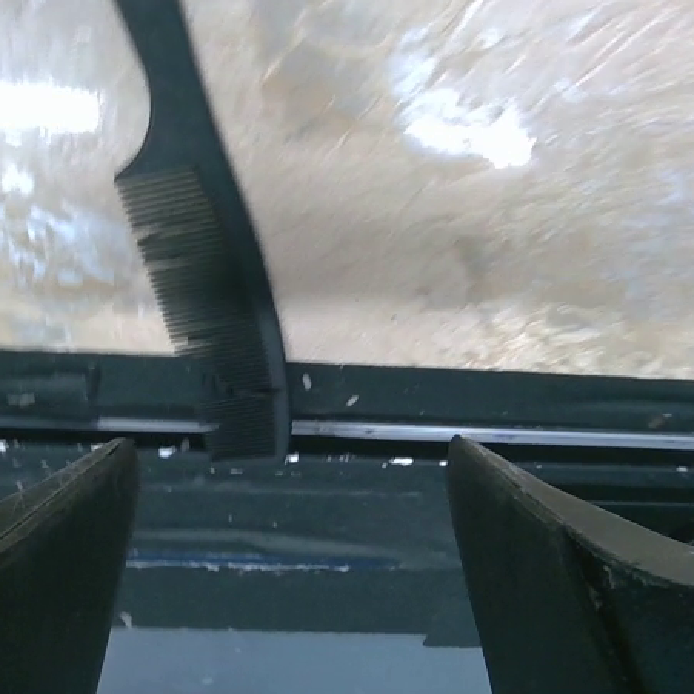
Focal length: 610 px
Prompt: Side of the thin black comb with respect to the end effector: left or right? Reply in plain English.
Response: I'd say left.

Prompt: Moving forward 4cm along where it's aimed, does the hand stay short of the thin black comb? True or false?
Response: true

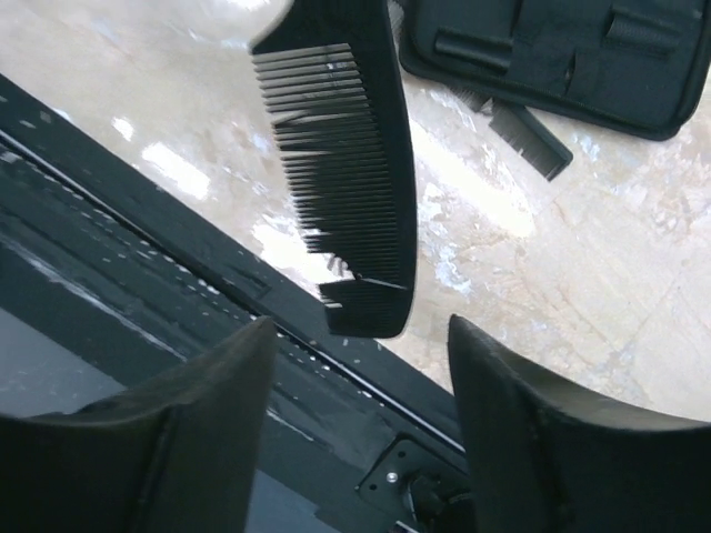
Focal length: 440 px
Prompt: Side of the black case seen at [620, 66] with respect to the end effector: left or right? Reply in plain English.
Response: I'd say right.

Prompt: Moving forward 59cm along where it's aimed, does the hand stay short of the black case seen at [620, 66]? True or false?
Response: false

